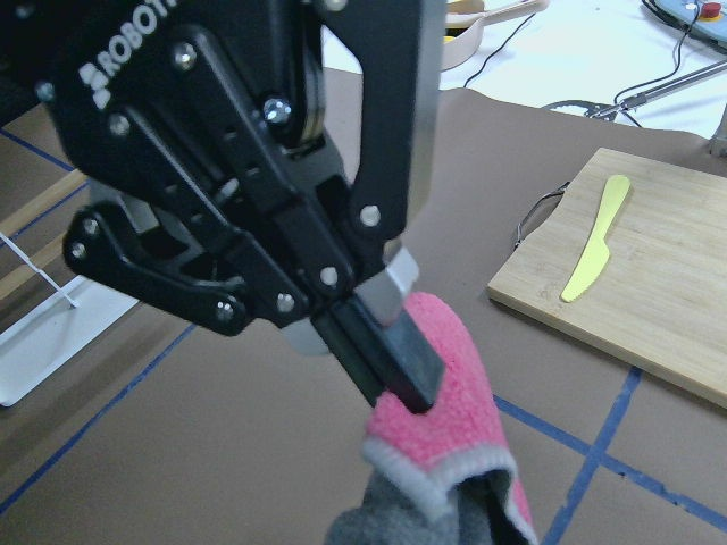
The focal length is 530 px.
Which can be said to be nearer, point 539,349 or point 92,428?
point 539,349

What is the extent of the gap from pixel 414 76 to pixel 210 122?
5.4 cm

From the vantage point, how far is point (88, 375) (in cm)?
56.2

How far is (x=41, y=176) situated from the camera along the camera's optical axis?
2.910 feet

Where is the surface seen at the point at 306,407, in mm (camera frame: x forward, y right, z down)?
(477, -53, 124)

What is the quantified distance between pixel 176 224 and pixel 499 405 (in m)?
0.34

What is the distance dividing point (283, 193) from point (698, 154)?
59.2cm

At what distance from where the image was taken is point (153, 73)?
5.33 inches

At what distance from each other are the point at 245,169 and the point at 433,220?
477mm

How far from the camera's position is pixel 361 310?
15.3 centimetres

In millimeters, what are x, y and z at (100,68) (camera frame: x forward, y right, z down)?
(138, -70, -53)

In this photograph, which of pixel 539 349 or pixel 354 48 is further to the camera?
pixel 539 349

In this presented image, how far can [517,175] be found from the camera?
621 mm

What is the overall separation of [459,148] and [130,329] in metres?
0.46

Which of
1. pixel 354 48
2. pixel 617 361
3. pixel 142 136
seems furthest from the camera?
pixel 617 361

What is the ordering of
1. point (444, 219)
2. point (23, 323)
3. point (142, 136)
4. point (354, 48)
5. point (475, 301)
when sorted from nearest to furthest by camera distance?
point (354, 48)
point (142, 136)
point (475, 301)
point (444, 219)
point (23, 323)

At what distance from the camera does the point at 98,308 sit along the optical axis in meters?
0.63

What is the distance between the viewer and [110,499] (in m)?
0.46

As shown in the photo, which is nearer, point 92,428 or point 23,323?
point 92,428

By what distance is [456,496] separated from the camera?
16.0cm

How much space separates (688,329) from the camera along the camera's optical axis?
42.8 cm

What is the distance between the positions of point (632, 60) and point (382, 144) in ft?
2.88

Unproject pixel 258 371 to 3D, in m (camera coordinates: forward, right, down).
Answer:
(0.515, -0.105, 0.099)
